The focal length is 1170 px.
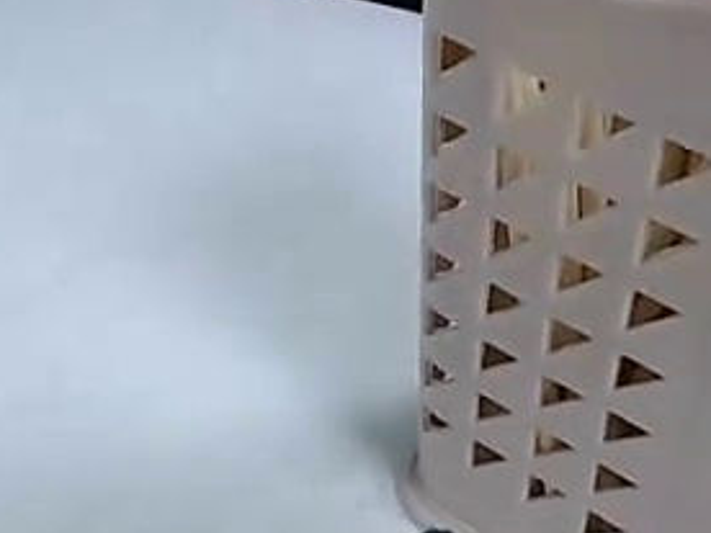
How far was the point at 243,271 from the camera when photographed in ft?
1.166

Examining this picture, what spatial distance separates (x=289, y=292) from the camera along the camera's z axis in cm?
34.8

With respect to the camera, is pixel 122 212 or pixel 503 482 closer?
pixel 503 482

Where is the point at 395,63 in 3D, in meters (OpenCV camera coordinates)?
(0.015, -0.075, 0.445)

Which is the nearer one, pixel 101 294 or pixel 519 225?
pixel 519 225

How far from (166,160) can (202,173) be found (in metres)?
0.014

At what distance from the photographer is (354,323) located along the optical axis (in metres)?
0.338

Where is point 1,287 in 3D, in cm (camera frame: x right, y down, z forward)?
(-10.0, 0.7, 35.2)

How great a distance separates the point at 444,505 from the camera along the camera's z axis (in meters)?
0.276

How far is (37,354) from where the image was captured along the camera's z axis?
329 millimetres

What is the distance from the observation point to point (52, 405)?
1.031 feet

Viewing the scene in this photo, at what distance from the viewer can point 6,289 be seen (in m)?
0.350

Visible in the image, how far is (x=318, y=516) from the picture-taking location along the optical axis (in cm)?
28.4

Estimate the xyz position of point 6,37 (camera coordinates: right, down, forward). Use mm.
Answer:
(-125, -82, 459)

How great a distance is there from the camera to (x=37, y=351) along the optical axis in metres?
0.330

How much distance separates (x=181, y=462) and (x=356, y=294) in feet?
0.252

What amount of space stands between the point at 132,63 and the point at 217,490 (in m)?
0.204

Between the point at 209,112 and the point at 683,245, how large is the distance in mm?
265

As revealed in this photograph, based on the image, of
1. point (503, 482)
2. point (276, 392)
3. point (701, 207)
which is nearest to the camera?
point (701, 207)

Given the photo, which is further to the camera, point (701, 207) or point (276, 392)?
point (276, 392)

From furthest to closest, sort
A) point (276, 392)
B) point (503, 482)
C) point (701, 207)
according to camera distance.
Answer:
point (276, 392)
point (503, 482)
point (701, 207)

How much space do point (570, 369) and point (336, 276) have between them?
0.148 meters

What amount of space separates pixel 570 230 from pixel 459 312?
0.040 meters
